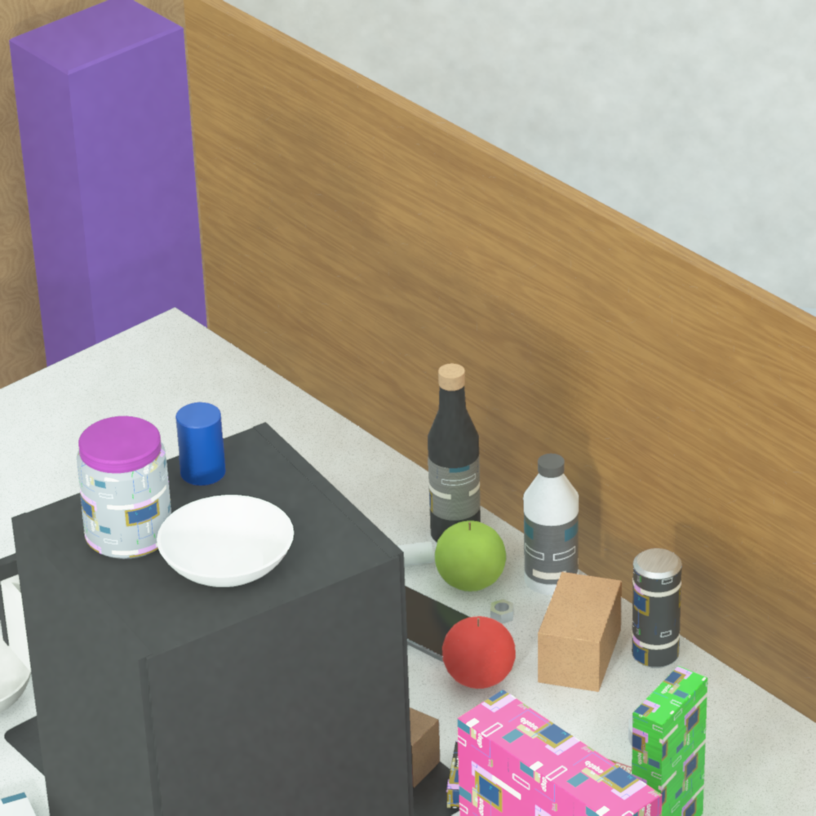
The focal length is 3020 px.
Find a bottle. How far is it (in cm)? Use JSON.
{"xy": [453, 457], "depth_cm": 349.2}
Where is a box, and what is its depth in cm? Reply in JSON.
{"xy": [579, 631], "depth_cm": 331.7}
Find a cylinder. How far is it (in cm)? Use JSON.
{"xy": [200, 443], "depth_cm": 298.2}
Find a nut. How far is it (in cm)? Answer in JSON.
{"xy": [502, 611], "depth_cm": 346.4}
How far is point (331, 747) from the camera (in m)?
2.984
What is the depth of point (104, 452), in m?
2.862
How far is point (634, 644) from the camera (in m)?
3.369
